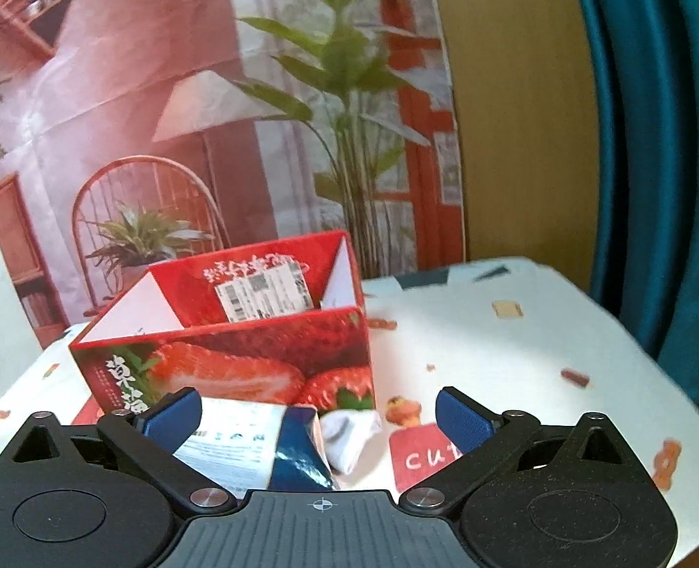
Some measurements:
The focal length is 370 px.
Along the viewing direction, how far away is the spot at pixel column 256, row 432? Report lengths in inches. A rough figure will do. 10 inches.
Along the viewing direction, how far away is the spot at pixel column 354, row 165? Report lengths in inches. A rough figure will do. 28 inches.
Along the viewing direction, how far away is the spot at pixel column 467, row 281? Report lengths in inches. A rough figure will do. 24 inches.
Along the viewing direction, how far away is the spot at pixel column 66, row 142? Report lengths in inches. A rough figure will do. 25 inches.
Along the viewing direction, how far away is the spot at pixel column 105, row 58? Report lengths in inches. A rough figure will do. 22 inches.
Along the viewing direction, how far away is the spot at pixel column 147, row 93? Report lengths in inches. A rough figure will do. 24 inches.
